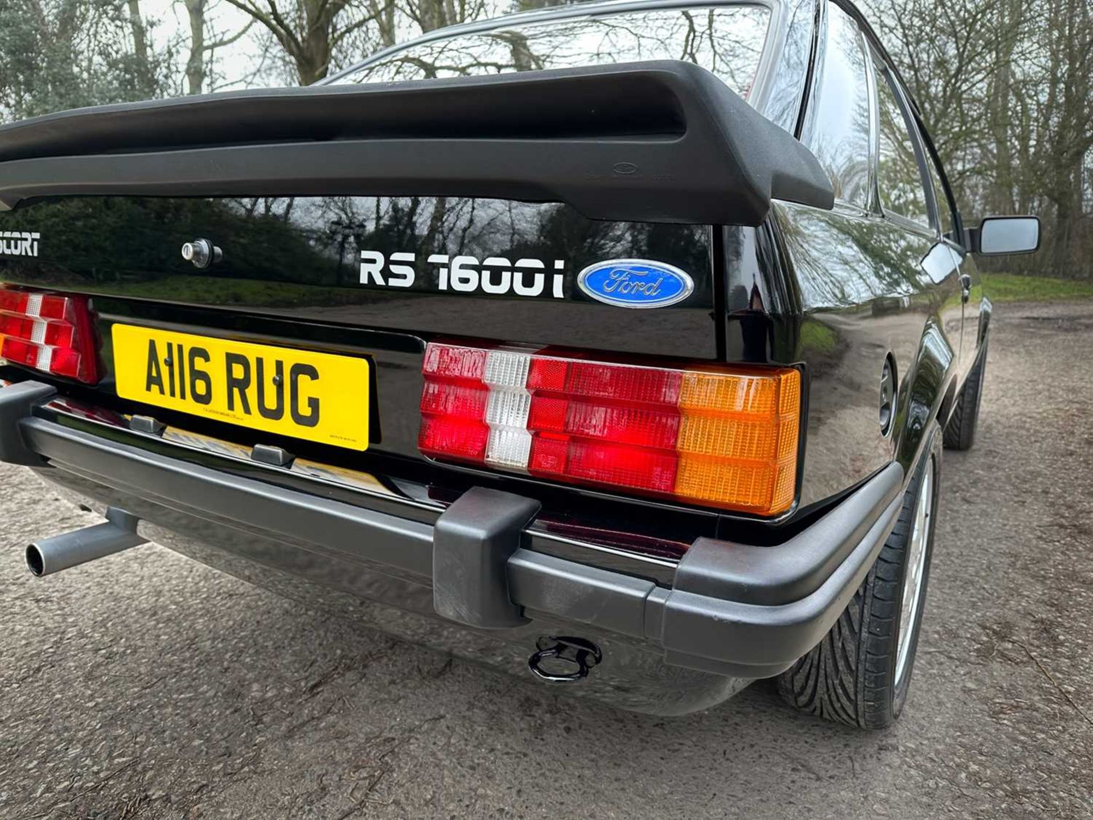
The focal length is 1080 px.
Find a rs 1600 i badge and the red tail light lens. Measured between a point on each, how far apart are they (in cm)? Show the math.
Rs 1600 i badge: pixel (464, 274), depth ≈ 113.1 cm
Red tail light lens: pixel (619, 425), depth ≈ 110.2 cm
Offset in the image plane ≈ 22.4 cm
Depth offset = 113.1 - 110.2 = 2.9 cm
Distance = √(offset in the image plane² + depth offset²) = √(22.4² + 2.9²) = 22.6 cm
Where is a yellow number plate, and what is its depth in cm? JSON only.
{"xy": [246, 384], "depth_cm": 129.7}
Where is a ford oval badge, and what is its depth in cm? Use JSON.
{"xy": [635, 283], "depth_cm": 105.0}
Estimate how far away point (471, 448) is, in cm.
117.0
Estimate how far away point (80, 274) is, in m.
1.44
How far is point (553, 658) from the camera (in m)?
1.17
